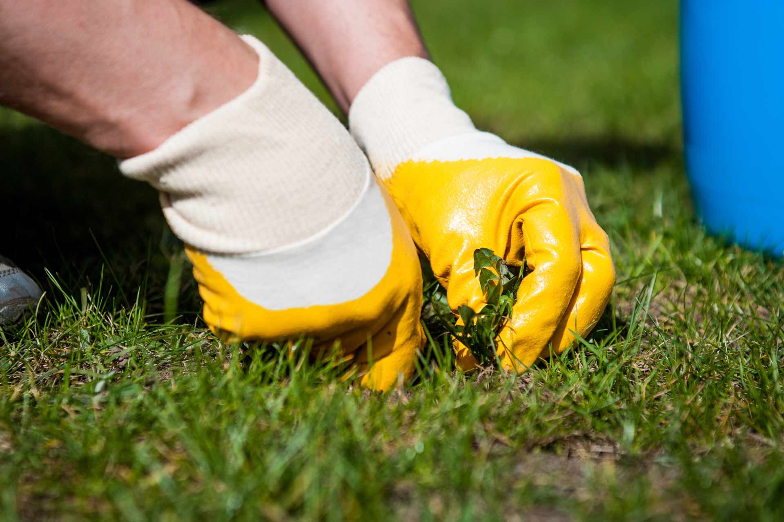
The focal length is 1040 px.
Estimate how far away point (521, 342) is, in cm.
60.3
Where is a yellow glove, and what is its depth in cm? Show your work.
Pixel: (289, 227)
Endpoints: (201, 117), (408, 375)
Apparent size = √((408 - 201)² + (375 - 117)²) = 331 px
True size ≈ 17.6 cm
Distance from the camera = focal length · true size / apparent size = 1040 · 17.6 / 331 = 55.3 cm
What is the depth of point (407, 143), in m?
0.665
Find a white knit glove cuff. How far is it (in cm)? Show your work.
Pixel: (256, 168)
Endpoints: (162, 196), (353, 139)
Apparent size = √((353 - 162)² + (196 - 139)²) = 199 px
True size ≈ 10.4 cm
Distance from the camera = focal length · true size / apparent size = 1040 · 10.4 / 199 = 54.4 cm
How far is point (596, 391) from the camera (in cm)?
58.9
